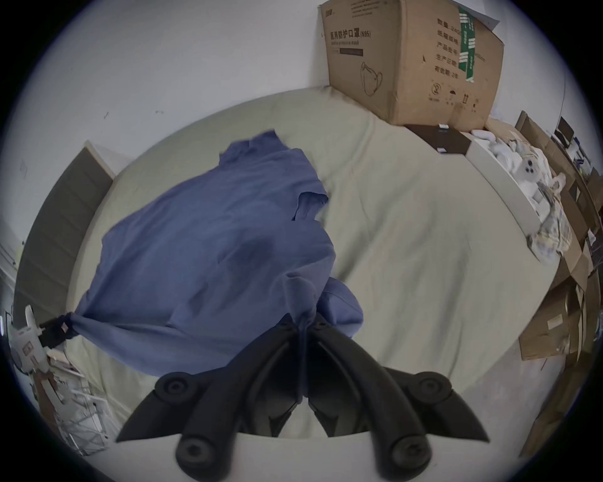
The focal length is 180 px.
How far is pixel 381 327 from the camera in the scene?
0.589 feet

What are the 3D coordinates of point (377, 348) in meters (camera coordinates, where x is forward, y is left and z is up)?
(0.168, -0.087, -0.122)

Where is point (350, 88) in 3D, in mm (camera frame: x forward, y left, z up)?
(536, -201, 630)

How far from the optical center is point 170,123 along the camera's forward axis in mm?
667

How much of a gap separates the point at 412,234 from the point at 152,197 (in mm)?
628

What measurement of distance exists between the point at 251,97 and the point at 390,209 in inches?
36.25

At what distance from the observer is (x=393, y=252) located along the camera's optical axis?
223 mm

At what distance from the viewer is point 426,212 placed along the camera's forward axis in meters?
0.25

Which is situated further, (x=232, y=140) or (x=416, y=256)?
(x=232, y=140)

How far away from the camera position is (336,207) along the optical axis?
0.891ft

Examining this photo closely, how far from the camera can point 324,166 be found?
0.33 m

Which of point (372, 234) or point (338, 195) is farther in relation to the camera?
point (338, 195)

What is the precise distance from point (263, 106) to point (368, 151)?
531 millimetres

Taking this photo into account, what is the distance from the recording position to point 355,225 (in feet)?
0.82

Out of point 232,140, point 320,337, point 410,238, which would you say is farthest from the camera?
point 232,140

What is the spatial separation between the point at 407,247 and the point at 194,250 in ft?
1.05

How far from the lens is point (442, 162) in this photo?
30.9 cm

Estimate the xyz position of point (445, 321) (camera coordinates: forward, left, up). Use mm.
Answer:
(164, -186, -103)

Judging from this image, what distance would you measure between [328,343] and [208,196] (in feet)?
1.05

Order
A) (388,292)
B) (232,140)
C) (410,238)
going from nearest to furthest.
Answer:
(388,292) < (410,238) < (232,140)

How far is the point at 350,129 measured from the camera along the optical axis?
396 millimetres

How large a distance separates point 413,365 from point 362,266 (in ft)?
0.47

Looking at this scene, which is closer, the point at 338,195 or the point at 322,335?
the point at 322,335
